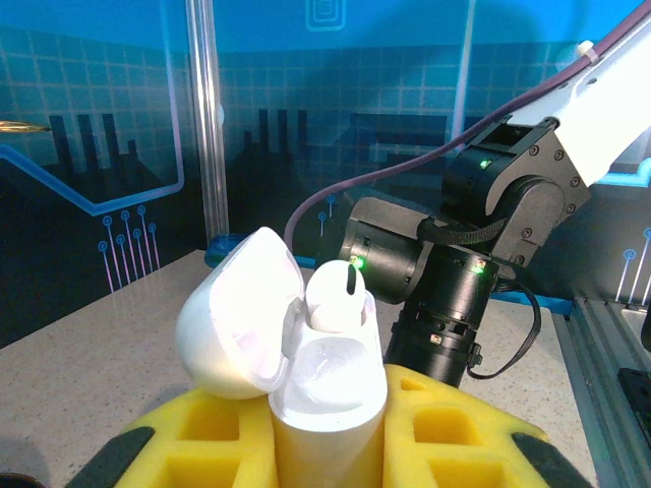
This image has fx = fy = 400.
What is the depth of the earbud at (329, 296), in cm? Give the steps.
Actual span: about 1.4 cm
Edge pixels: (305, 296), (365, 296)
Apparent span = 365 - 305 = 60 px
Distance from the camera = focal length * actual span / apparent span = 400 * 1.4 / 60 = 9.3 cm
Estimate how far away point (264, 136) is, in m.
0.812
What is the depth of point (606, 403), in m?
0.446
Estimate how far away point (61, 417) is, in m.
0.415
